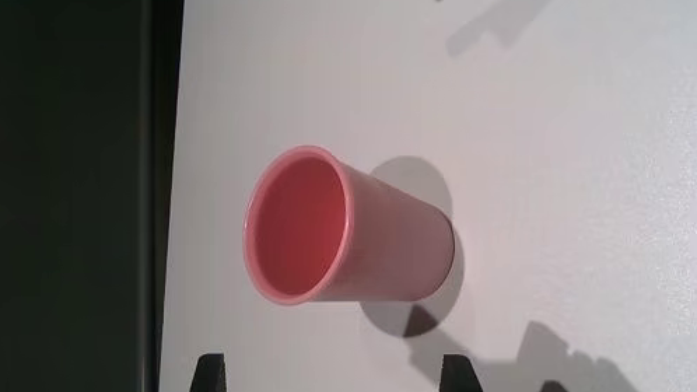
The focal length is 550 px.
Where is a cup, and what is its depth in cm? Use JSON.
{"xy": [351, 244], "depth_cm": 20.8}
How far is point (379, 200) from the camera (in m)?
0.226
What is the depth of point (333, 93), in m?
0.357
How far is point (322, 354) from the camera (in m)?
0.322
